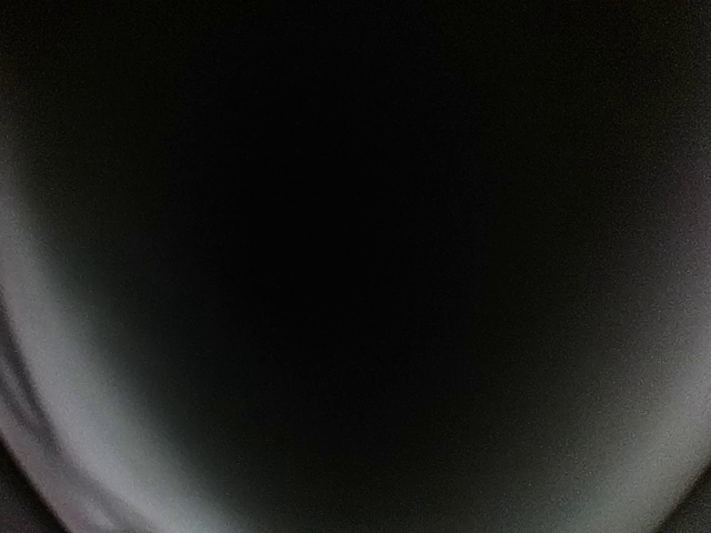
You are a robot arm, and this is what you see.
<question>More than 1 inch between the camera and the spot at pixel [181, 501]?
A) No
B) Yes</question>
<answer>B)</answer>
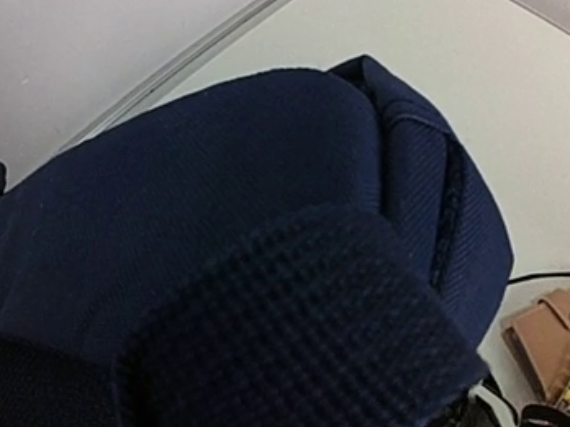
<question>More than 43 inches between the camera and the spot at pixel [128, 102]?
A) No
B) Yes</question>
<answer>A)</answer>
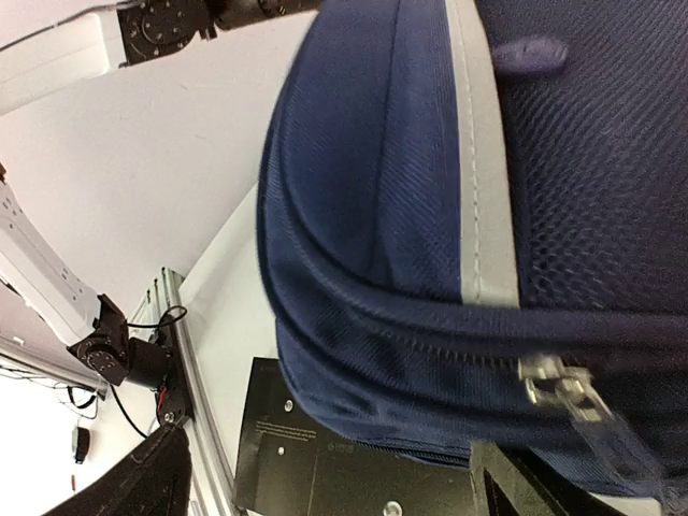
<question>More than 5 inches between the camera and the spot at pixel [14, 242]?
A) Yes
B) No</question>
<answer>A)</answer>
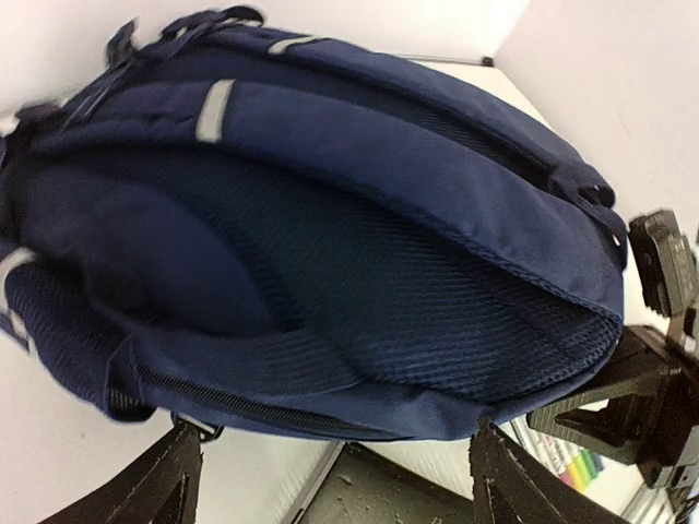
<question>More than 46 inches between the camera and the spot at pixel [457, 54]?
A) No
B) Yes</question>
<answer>A)</answer>
